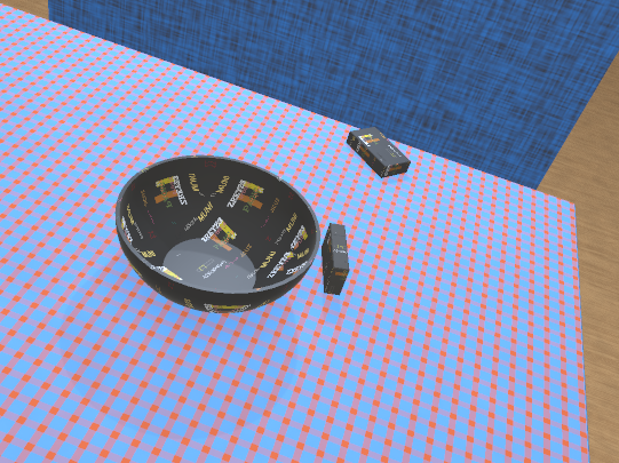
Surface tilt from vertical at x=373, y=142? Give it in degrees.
90 degrees.
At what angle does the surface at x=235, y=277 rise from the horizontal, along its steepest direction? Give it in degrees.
0 degrees.
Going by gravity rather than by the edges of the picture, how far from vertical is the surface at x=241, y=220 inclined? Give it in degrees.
45 degrees.
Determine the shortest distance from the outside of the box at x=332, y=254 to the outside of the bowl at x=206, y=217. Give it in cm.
2.8 cm.
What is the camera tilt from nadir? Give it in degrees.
50 degrees.
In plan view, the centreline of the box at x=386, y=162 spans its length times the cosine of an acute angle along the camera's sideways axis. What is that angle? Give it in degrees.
57 degrees.
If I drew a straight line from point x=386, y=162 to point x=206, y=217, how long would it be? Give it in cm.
25.0 cm.
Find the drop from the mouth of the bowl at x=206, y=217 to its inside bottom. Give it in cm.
6.7 cm.
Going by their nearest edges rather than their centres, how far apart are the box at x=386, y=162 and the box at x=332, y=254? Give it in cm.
15.4 cm.
